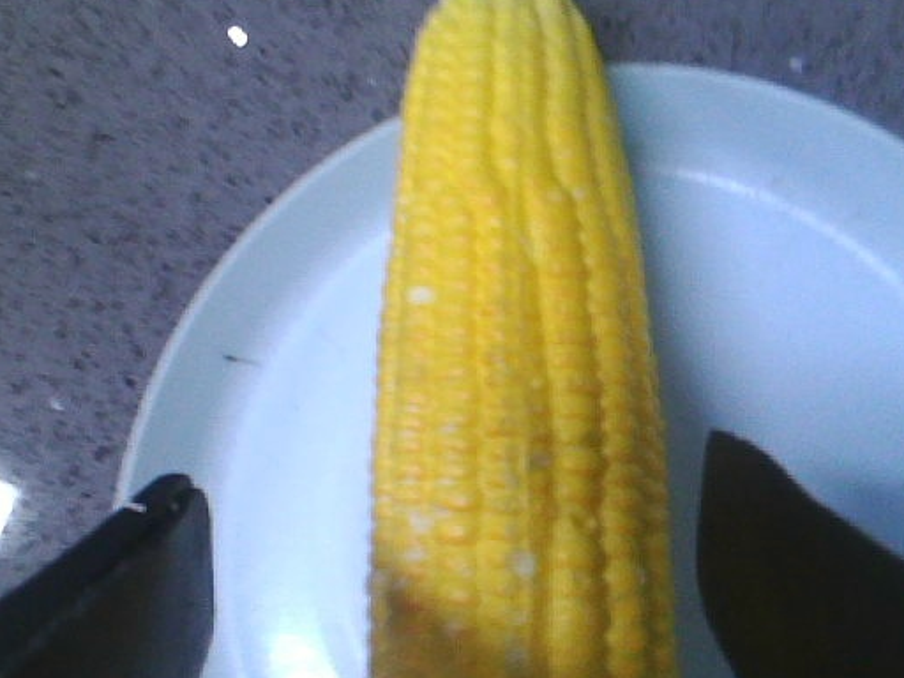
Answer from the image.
approach-axis distance from fingertips to the plate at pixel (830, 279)	2.5 inches
left/right shift for the plate	2.9 inches right
the corn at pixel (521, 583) in-plane TCP correction	0.3 inches right and 0.5 inches down
